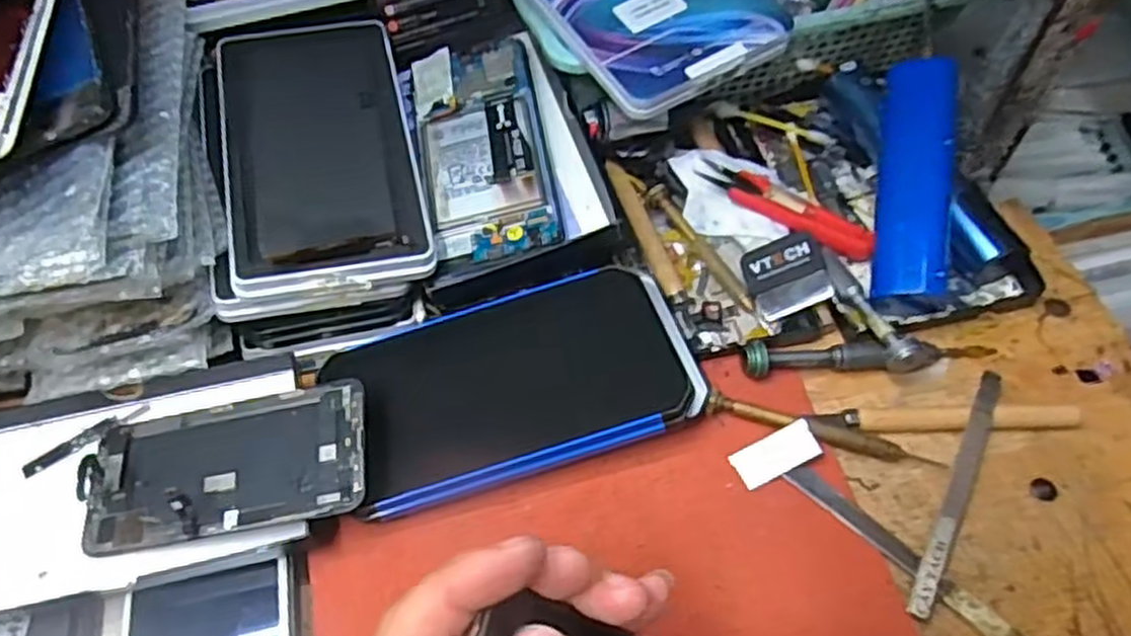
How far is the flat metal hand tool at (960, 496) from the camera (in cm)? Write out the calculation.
Opposite edges: (997, 373), (915, 618)
Actual size parallel to the image plane: about 12.0 cm
Apparent size = sqrt((997 - 915)^2 + (618 - 373)^2) = 258 px
Focal length: about 790 px
Depth = focal length * actual size / apparent size = 790 * 12.0 / 258 = 36.7 cm
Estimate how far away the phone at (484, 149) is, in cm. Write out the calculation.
Opposite edges: (446, 49), (489, 260)
Actual size parallel to the image plane: about 12.0 cm
Apparent size = sqrt((489 - 446)^2 + (260 - 49)^2) = 215 px
Depth = focal length * actual size / apparent size = 790 * 12.0 / 215 = 44.1 cm
